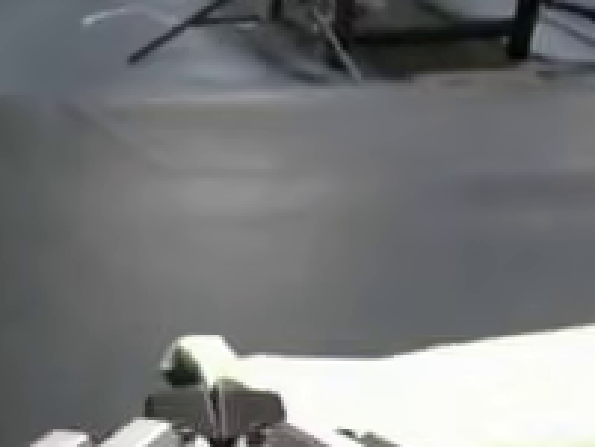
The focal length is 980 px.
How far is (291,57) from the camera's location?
2452 mm

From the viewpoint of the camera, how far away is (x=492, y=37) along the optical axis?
2658 mm

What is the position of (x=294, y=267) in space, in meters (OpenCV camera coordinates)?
(-0.002, 0.017, 0.383)

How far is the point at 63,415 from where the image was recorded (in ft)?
0.998

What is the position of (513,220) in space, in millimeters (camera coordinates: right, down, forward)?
(89, -2, 425)

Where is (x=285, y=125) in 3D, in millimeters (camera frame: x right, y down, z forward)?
(-7, -48, 475)

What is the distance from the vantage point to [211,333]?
1.133ft

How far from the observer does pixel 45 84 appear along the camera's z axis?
7.396 feet

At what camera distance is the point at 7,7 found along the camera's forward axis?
2661 mm

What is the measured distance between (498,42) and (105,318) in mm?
2435

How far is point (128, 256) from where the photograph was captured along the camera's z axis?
1.234ft

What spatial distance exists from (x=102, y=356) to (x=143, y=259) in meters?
0.057

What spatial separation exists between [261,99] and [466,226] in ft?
0.440

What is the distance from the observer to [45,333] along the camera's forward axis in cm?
33.5

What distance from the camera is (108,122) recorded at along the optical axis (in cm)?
46.0

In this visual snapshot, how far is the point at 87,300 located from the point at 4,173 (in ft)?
0.314
